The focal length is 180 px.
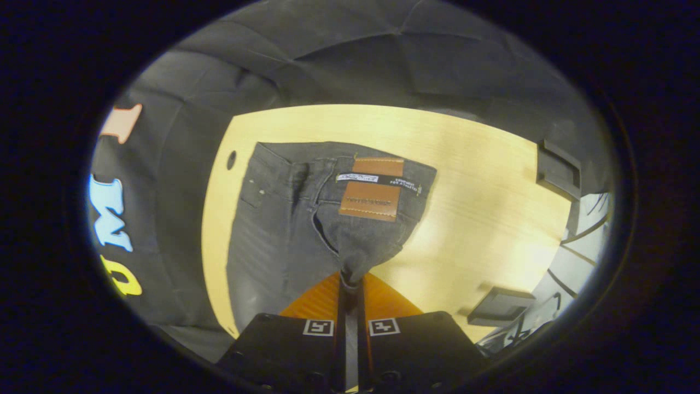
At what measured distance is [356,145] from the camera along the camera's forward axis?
18.8 cm

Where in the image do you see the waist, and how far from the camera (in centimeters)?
(307, 180), 21.1 centimeters

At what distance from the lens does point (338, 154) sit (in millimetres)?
196

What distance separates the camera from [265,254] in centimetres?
22.8

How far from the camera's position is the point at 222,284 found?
31.6cm

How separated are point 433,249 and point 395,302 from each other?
84 millimetres

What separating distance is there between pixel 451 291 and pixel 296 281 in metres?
0.185

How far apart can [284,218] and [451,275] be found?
0.691 ft

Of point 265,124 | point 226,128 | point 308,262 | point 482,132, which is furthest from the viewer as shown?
point 226,128

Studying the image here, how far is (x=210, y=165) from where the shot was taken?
1.528 ft

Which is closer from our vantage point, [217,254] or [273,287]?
[273,287]

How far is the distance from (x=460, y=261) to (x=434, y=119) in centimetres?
16.9

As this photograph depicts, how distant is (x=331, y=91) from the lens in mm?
559

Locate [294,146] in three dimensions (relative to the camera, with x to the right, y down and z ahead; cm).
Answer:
(-8.2, -9.0, 23.4)

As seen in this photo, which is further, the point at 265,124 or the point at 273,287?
the point at 265,124

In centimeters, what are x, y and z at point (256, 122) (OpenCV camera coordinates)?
(-20.5, -19.3, 30.4)

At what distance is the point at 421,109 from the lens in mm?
672

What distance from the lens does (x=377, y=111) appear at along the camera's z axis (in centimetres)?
18.7
